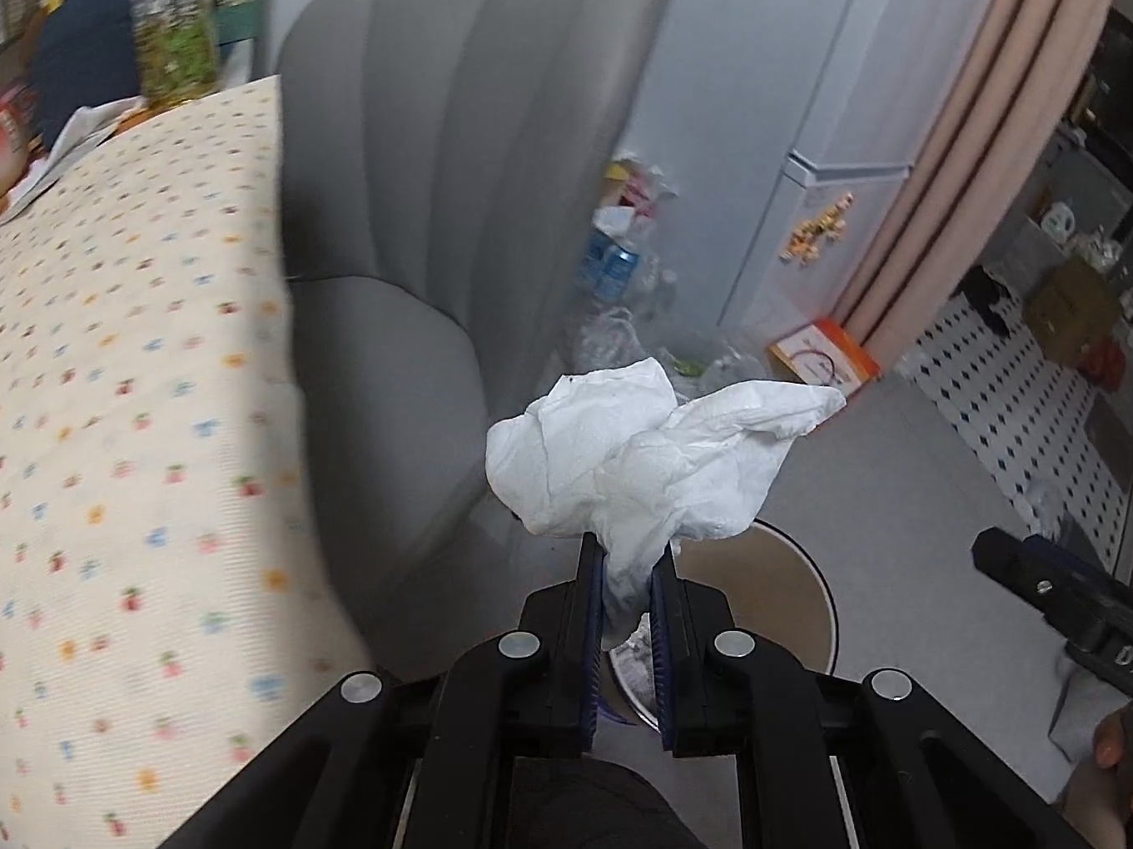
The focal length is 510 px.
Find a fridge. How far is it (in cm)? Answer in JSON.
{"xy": [822, 18], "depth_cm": 55.1}
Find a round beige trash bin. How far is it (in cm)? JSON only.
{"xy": [771, 582], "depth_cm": 54.9}
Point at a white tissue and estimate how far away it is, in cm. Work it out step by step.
Pixel: (604, 458)
Edge pixels: (590, 373), (735, 534)
Size in pixels = sqrt((735 - 590)^2 + (534 - 373)^2) = 217 px
True size: about 5.7 cm
Distance = focal length * true size / size in pixels = 510 * 5.7 / 217 = 13.4 cm
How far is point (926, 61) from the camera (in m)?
0.633
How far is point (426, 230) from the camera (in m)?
0.532
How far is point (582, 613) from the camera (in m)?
0.087
